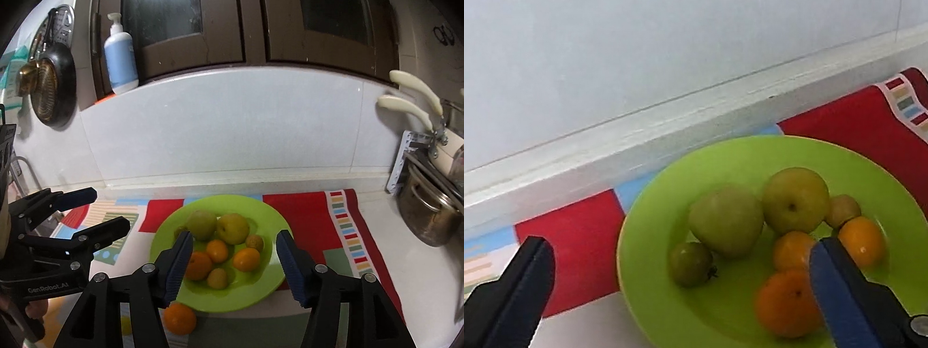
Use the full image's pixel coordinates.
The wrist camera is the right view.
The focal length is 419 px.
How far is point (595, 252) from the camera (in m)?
0.288
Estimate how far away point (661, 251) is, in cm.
27.5
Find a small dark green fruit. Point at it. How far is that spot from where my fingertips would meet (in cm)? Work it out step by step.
Where the fingertips would meet: at (681, 241), depth ~ 13.1 cm
Small dark green fruit: at (691, 264), depth ~ 25.1 cm
Forward = object depth - fingertip depth = 25.1 - 13.1 = 12.0 cm
Right of the fingertips ~ 0.6 cm
Down from the fingertips ~ 4.7 cm
Total distance = sqrt(forward**2 + right**2 + down**2) = sqrt(12.0**2 + 0.6**2 + 4.7**2) = 12.9 cm
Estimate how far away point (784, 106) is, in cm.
37.5
